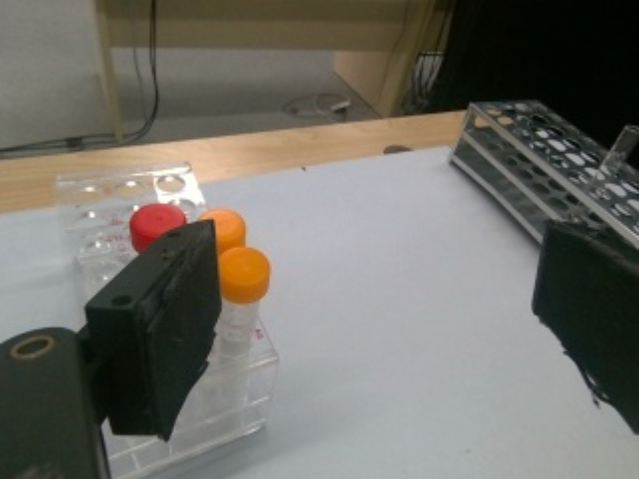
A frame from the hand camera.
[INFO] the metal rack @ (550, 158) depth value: 38.8 cm
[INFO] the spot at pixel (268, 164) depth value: 46.3 cm
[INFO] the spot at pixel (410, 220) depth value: 40.2 cm
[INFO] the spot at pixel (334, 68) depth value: 235.8 cm
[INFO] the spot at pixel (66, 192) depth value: 25.2 cm
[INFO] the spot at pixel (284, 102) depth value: 197.2 cm
